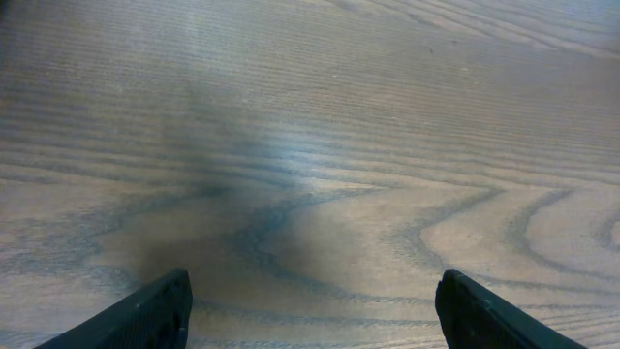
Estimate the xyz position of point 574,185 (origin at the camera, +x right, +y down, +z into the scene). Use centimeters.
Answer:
(24.4, 1.0, 29.0)

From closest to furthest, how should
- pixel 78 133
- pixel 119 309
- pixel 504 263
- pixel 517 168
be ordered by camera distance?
pixel 119 309, pixel 78 133, pixel 504 263, pixel 517 168

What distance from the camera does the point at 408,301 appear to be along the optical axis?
20.0cm

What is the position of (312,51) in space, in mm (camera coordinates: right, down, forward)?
(0, -102, 259)

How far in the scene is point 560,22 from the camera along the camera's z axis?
0.405m

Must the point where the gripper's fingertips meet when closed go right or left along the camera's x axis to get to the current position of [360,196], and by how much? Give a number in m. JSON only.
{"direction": "right", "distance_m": 0.035}

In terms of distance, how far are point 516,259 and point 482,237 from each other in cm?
3.2

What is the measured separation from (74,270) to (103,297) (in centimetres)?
2.0

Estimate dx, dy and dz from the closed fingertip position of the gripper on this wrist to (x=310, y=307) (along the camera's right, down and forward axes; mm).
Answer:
(0, 43, 87)

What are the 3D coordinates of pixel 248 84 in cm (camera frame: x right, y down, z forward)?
(-4.6, -6.6, 22.8)

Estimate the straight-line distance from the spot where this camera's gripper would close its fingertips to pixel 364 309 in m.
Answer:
0.111

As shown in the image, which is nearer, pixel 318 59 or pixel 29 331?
pixel 29 331

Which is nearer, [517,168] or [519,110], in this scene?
[517,168]

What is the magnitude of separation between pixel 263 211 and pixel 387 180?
9.5cm

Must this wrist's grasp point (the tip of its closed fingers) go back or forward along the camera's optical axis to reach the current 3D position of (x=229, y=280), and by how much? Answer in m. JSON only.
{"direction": "forward", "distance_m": 0.080}

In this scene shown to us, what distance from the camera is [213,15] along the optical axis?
0.244 m

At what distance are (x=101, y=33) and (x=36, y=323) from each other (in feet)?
0.582

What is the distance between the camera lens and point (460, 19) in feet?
1.118

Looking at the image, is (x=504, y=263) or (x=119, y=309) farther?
(x=504, y=263)

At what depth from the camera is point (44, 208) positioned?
163 mm

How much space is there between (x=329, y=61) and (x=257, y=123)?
89 millimetres

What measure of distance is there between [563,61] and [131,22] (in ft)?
1.482

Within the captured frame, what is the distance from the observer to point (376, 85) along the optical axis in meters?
0.265

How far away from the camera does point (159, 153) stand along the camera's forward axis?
0.626ft

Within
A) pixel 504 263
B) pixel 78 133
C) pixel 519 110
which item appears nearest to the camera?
pixel 78 133

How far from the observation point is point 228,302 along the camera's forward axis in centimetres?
17.1

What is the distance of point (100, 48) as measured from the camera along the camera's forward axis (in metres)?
0.205
